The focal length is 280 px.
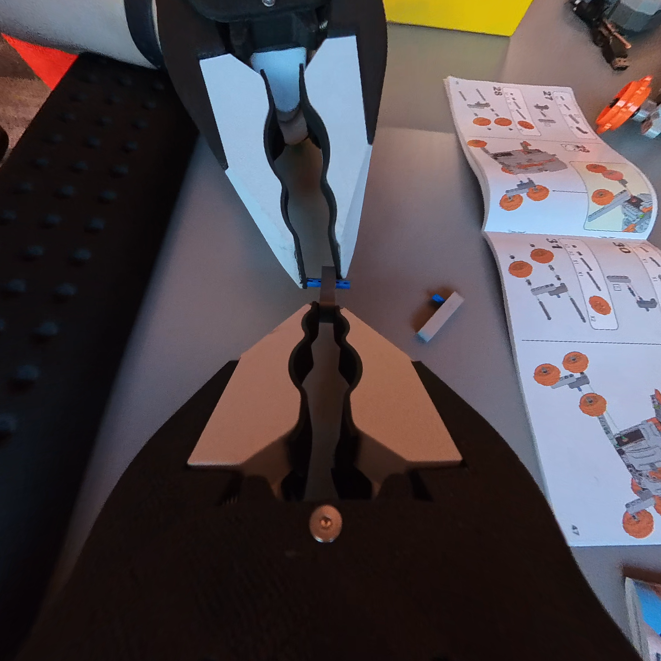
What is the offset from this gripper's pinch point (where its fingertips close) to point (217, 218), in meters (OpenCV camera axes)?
(-0.075, -0.063, 0.035)

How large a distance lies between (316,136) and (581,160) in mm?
215

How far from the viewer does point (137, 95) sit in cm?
19.7

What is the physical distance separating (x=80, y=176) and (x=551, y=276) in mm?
300

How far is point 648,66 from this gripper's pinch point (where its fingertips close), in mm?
464

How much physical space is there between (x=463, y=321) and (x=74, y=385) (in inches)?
8.21

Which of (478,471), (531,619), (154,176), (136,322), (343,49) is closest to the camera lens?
(531,619)

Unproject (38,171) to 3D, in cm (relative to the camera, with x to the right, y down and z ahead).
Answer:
(-17.4, -9.4, 16.5)

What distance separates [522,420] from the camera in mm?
152

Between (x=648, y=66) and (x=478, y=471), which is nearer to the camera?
(x=478, y=471)

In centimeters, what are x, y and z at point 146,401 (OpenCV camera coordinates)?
(-9.5, 3.6, 14.2)

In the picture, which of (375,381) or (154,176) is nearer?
(375,381)

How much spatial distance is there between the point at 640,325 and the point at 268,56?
0.262 metres

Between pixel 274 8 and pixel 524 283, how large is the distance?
189 mm

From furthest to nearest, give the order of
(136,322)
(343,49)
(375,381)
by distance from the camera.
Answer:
(136,322)
(343,49)
(375,381)

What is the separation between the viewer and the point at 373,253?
0.612 ft

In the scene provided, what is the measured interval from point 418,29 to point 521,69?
0.116m

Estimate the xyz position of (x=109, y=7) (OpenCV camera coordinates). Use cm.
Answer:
(-13.7, -20.1, 17.2)

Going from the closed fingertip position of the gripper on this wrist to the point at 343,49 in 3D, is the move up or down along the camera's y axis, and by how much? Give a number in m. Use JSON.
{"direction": "up", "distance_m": 0.106}

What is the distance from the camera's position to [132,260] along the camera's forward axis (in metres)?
0.158

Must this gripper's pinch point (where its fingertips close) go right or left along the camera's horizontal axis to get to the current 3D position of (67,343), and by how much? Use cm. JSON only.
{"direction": "left", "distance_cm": 12.3}

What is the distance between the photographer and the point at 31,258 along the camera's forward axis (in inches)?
5.68

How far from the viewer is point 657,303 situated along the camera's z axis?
17.9 cm

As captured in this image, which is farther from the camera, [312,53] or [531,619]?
[312,53]

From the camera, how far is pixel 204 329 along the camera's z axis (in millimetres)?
159

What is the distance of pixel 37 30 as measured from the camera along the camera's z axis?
0.620ft

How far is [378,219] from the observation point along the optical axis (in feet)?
0.649
